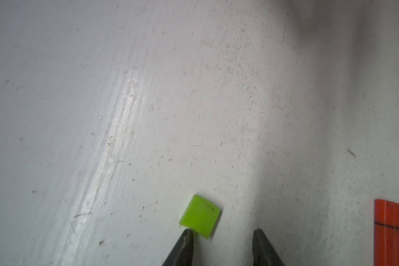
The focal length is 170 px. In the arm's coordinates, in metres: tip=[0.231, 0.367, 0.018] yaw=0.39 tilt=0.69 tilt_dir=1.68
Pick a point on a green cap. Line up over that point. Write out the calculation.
Green cap: pixel (200, 217)
Spot straight below the gripper: (220, 234)
Gap right in the picture ≈ -0.013 m
Gap up in the picture ≈ 0.011 m
Picture right, in the arm's axes = (cos(yaw), sin(yaw)) = (cos(0.39), sin(0.39)) = (0.925, 0.380)
Picture up, in the arm's axes = (-sin(yaw), cos(yaw)) = (-0.380, 0.925)
Move = gap right · picture right + gap up · picture up = -0.013 · (0.925, 0.380) + 0.011 · (-0.380, 0.925) = (-0.016, 0.005) m
Target = tip + move = (0.231, 0.367) + (-0.016, 0.005) = (0.215, 0.372) m
Distance to move = √((-0.016)² + 0.005²) = 0.017 m
Lined up before the move (within 0.02 m)? 0.017 < 0.02, so yes
